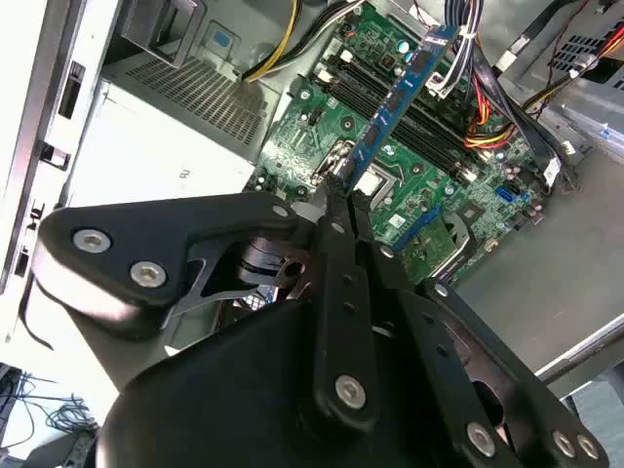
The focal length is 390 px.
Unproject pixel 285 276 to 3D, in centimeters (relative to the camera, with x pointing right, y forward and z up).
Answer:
(-0.7, 11.6, -1.3)

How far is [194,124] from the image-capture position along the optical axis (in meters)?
0.192

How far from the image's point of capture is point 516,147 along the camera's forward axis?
1.082 feet

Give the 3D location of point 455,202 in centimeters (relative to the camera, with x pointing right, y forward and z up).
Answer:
(13.5, 35.9, 2.8)

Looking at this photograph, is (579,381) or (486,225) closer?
(579,381)

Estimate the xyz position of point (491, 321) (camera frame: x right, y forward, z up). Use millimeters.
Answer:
(165, 349, -81)

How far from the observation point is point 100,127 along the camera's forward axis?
0.186 meters

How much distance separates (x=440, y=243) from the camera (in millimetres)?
325

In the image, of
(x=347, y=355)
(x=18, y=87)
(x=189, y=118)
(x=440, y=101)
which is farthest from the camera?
(x=440, y=101)

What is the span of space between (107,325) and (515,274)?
0.359 meters

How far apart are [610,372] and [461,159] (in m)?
0.352

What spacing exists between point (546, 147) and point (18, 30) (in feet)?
0.966

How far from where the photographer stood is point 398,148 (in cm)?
33.4

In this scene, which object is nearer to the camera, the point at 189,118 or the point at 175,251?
the point at 175,251

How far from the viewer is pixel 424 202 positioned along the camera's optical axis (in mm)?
359

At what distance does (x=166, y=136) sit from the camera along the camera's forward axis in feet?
0.619

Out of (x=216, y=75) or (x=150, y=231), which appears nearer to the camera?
(x=150, y=231)

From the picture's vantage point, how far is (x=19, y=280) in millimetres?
230

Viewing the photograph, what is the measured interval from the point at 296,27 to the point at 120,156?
0.175 m

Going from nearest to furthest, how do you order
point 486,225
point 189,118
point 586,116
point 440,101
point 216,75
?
point 189,118
point 586,116
point 216,75
point 440,101
point 486,225

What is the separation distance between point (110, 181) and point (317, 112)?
0.569 feet

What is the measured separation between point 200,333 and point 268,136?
17.2 cm

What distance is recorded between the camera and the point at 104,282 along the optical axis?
0.067m
